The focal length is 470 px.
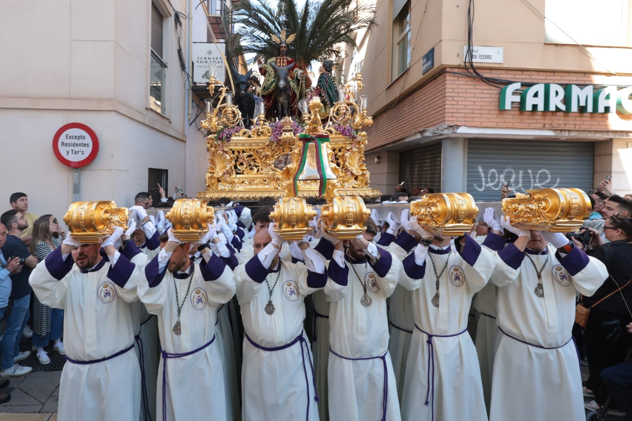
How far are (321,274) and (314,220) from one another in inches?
14.0

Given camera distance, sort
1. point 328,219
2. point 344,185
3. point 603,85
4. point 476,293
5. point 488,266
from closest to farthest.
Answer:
point 328,219 → point 488,266 → point 476,293 → point 344,185 → point 603,85

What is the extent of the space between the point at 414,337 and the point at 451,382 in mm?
380

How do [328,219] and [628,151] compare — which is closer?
[328,219]

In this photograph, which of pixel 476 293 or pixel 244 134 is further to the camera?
pixel 244 134

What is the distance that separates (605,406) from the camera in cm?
460

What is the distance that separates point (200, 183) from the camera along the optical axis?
15.1 m

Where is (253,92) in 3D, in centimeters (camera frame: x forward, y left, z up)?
(881, 122, 228)

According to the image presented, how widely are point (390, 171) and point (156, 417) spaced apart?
410 inches

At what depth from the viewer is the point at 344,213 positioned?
111 inches

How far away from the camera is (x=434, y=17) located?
865cm

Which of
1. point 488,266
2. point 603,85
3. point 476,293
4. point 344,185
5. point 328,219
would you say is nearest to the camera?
point 328,219

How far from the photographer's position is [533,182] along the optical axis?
9029 mm

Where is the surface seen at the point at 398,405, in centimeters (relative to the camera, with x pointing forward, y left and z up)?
(353, -57, -138)

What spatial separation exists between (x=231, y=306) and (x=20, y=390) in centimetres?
244

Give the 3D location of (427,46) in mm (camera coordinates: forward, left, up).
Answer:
(9098, -2079, 3154)

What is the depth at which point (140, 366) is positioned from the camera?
3524 mm

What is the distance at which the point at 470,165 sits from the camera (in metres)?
8.83

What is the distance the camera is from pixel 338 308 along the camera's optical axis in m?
3.39

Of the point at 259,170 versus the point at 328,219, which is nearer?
the point at 328,219

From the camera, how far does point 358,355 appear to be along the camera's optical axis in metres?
3.37

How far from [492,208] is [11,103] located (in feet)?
20.9

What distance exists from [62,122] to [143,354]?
4.31m
